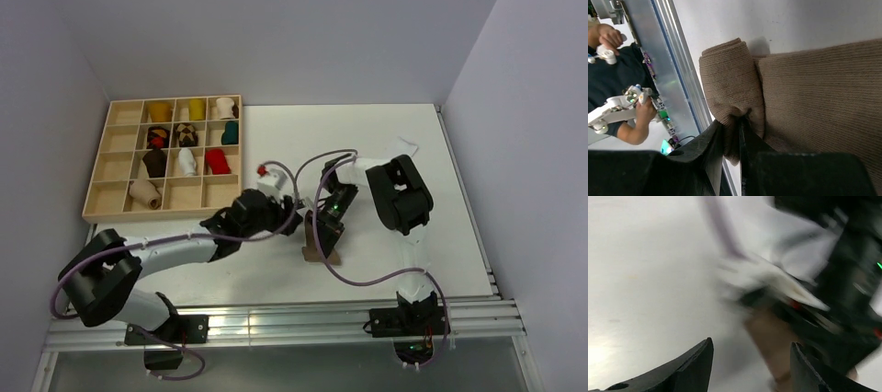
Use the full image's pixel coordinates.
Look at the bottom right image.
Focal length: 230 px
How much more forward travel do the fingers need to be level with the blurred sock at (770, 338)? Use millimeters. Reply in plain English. Looking down the gripper's axis, the fingertips are behind the blurred sock at (770, 338) by 70 millimeters.
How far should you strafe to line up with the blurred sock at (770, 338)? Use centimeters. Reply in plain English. The horizontal offset in the image from the tool tip to the blurred sock at (770, 338) is 1.6 centimeters right.
